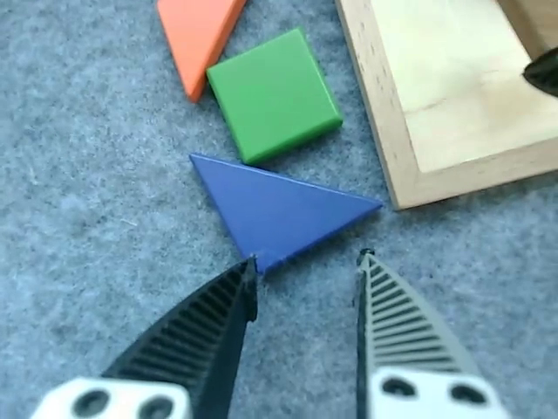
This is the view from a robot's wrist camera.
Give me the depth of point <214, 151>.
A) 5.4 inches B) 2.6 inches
A) 5.4 inches

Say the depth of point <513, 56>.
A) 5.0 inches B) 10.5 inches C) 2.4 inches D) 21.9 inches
A) 5.0 inches

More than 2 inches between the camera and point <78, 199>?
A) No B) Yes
B) Yes

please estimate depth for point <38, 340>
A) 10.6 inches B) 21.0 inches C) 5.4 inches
C) 5.4 inches

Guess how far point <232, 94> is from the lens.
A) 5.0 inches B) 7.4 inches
A) 5.0 inches

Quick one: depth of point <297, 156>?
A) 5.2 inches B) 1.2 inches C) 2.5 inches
A) 5.2 inches

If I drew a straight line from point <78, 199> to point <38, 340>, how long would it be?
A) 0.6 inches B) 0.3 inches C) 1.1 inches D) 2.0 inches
D) 2.0 inches

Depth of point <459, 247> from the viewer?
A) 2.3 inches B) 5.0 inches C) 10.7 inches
B) 5.0 inches

